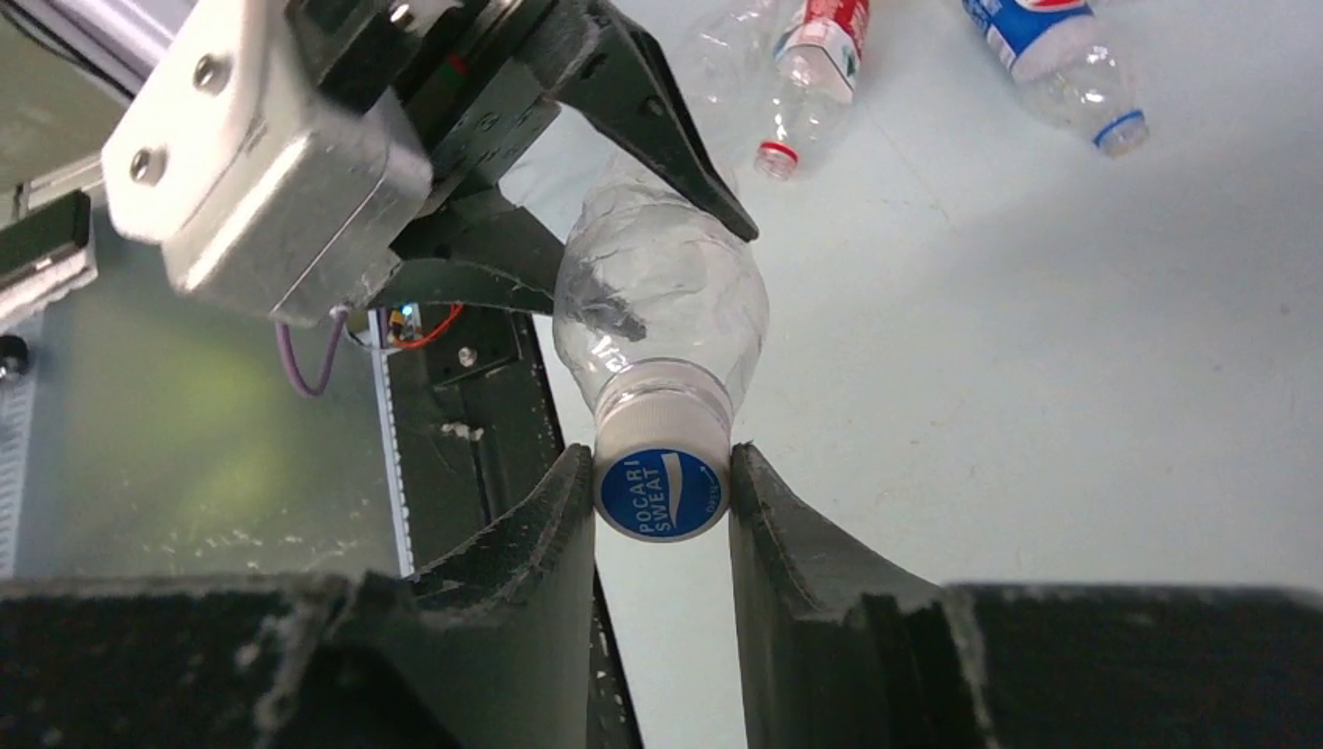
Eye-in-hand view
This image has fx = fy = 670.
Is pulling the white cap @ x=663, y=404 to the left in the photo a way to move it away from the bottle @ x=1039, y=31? Yes
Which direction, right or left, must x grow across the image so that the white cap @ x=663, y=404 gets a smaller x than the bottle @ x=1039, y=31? Right
